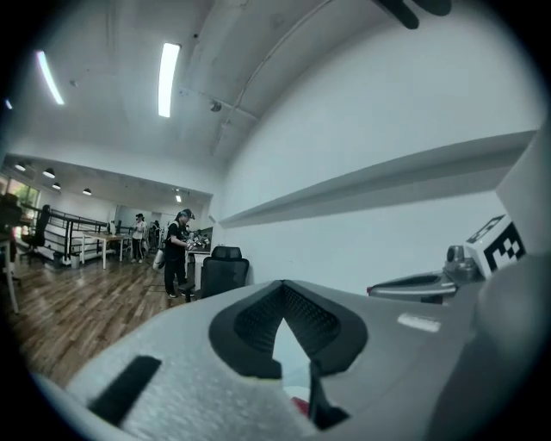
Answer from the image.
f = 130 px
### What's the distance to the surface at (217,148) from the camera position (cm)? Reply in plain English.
The surface at (217,148) lies at roughly 259.3 cm from the camera.

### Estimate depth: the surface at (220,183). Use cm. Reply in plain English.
From the viewpoint of this photo, the surface at (220,183) is 296.0 cm away.

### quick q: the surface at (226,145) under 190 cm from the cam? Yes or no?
No.

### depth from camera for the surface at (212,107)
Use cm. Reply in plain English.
Along the camera's viewing axis, the surface at (212,107) is 137.2 cm out.

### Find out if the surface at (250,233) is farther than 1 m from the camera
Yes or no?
Yes.

